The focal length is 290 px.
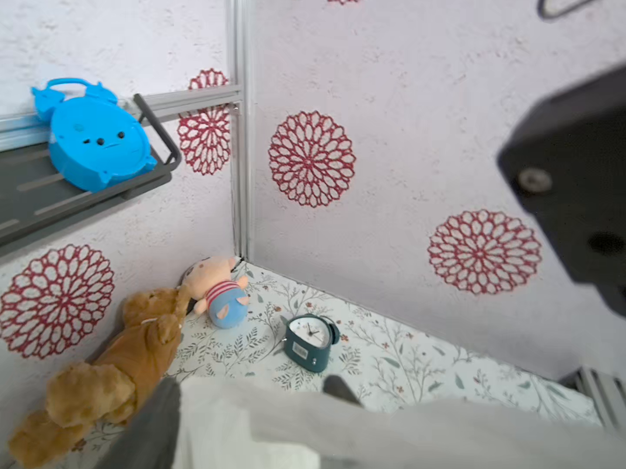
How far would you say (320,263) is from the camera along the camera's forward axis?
0.781 metres

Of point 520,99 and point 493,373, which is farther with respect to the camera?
point 493,373

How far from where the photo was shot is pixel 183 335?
22.05 inches

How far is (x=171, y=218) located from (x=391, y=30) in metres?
0.510

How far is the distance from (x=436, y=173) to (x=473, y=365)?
0.342 metres

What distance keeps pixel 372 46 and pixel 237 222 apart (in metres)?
0.483

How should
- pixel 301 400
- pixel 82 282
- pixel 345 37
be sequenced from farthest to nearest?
1. pixel 345 37
2. pixel 82 282
3. pixel 301 400

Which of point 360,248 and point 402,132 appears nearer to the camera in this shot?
point 402,132

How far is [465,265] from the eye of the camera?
2.143ft

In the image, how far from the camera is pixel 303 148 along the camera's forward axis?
2.201ft

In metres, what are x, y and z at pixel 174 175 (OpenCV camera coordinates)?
(-0.271, -0.107, 0.525)

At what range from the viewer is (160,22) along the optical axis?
41.8cm

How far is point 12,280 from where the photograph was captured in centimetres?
30.4

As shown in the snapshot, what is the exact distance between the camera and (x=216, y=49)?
54.7cm

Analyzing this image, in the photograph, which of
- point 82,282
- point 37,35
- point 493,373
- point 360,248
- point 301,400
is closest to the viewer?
point 301,400

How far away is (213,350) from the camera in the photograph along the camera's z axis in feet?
1.780

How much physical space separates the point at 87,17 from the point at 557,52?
642 millimetres

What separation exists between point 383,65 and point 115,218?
531mm

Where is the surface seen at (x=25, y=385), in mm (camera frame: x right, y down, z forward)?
(-401, 200, 346)

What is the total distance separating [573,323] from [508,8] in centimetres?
51.3

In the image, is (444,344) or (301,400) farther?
(444,344)

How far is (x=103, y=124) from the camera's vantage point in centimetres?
30.4

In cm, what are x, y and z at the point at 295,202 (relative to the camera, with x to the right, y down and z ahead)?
(-5.0, -7.5, 73.4)
